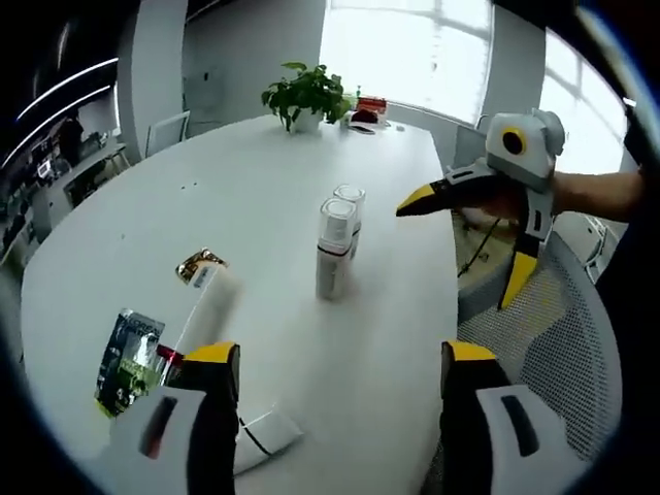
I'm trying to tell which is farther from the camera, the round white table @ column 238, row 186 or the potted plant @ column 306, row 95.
The potted plant

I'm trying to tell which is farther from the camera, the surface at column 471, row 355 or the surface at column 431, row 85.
The surface at column 431, row 85

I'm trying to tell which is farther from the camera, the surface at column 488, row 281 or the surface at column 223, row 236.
The surface at column 223, row 236

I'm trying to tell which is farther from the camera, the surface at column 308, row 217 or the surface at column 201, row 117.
The surface at column 201, row 117

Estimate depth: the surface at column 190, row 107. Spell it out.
Two hundred thirty-five centimetres

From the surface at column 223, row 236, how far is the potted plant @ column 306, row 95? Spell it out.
Seventy-one centimetres

